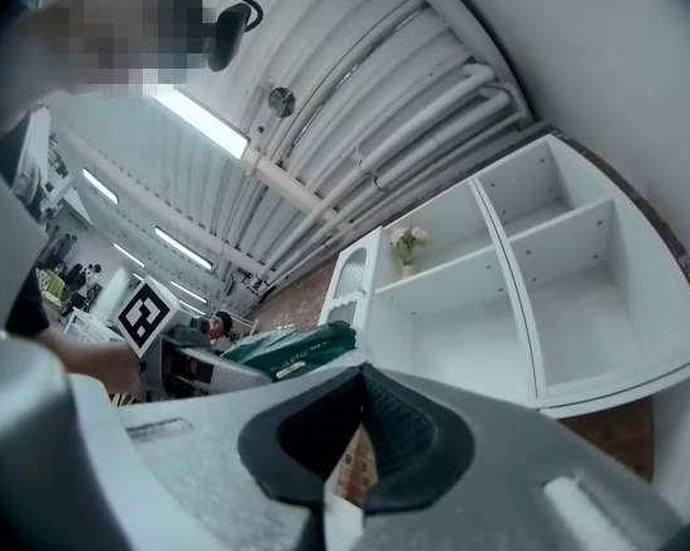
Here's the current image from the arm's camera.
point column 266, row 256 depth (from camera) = 134.3 inches.
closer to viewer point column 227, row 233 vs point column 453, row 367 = Point column 453, row 367.
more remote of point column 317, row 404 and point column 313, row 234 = Point column 313, row 234.
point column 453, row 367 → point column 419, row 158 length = 46.2 inches.
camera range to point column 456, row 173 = 43.8 inches.
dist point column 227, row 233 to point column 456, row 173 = 130.6 inches.
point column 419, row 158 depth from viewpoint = 41.1 inches.
